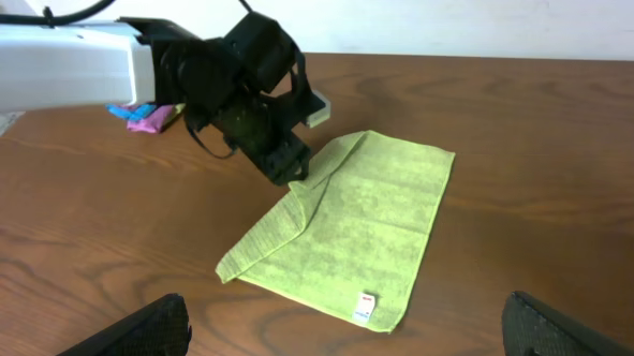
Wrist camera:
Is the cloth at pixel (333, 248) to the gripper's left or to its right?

Left

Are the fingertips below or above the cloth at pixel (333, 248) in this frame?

Below

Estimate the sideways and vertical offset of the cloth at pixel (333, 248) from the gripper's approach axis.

1.2 centimeters to the left, then 20.6 centimeters down

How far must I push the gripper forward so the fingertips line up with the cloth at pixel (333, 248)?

Approximately 34.2 centimeters

